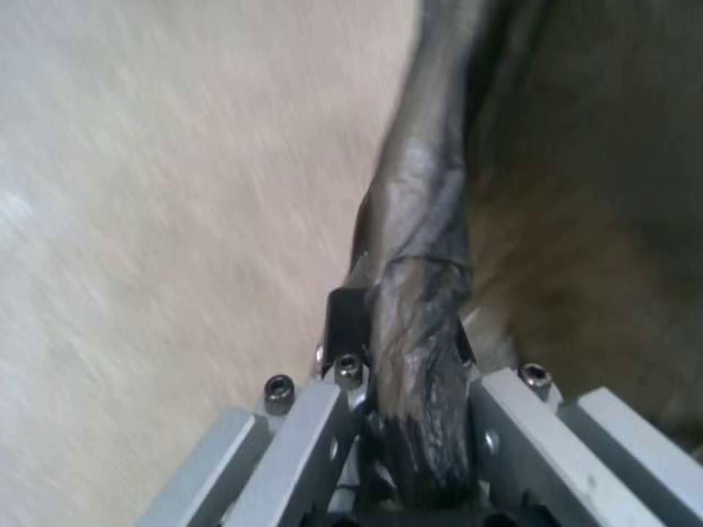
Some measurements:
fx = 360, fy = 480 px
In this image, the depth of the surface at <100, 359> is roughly 28.6 cm.
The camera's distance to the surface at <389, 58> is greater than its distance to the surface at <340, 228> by 9.6 cm.
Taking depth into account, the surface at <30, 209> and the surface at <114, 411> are 15.0 cm apart.
